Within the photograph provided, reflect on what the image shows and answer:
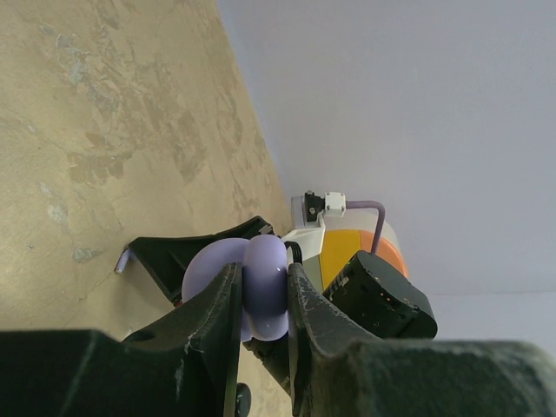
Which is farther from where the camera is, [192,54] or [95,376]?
[192,54]

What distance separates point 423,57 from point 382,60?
6.7 centimetres

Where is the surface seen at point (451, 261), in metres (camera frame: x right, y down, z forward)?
(0.456, 0.134, 0.907)

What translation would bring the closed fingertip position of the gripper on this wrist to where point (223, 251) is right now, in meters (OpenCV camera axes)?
(-0.019, -0.006, 0.011)

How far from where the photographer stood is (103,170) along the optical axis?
0.290 metres

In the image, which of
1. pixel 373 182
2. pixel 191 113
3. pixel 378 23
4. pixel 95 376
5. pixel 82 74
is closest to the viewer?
pixel 95 376

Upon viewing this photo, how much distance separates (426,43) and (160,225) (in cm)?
50.8

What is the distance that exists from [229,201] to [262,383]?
321 mm

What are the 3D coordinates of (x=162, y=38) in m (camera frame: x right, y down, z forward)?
(-0.139, -0.199, 0.387)

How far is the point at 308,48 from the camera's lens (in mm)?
587

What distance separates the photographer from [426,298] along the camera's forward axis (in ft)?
0.755

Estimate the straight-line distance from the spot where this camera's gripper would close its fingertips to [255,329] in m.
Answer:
0.026

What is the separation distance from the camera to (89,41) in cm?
28.6

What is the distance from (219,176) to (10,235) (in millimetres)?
301

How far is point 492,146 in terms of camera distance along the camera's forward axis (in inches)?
25.95

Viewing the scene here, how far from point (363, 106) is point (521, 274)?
674 mm

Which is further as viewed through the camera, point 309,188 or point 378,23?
point 309,188

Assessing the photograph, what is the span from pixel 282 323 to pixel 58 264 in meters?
0.190

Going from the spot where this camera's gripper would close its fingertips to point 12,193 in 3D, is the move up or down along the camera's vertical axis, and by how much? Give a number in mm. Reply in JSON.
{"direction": "up", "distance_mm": 37}

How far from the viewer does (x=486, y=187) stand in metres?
0.727

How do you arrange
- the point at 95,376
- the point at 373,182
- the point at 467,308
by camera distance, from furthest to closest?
1. the point at 467,308
2. the point at 373,182
3. the point at 95,376

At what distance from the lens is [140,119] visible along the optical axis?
1.114 feet

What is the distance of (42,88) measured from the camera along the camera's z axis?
24.2 cm

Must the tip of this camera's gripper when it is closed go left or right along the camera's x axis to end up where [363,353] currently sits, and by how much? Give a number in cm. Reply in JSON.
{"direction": "right", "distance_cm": 1.7}

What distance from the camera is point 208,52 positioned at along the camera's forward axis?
49.7cm

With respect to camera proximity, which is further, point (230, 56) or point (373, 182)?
point (373, 182)

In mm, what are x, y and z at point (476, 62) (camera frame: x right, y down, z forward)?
(325, -249, 560)
